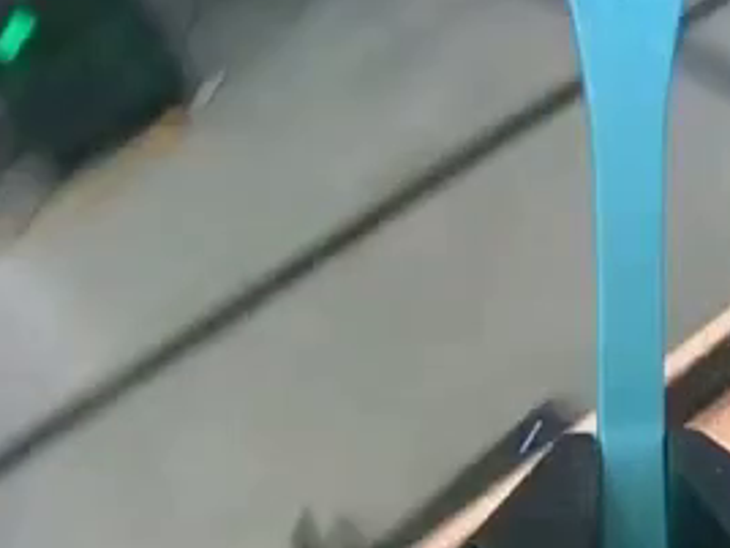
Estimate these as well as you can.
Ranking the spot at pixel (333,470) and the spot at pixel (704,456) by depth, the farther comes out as the spot at pixel (333,470).
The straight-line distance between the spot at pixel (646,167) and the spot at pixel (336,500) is 5 ft.
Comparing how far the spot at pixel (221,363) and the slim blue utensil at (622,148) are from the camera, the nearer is the slim blue utensil at (622,148).
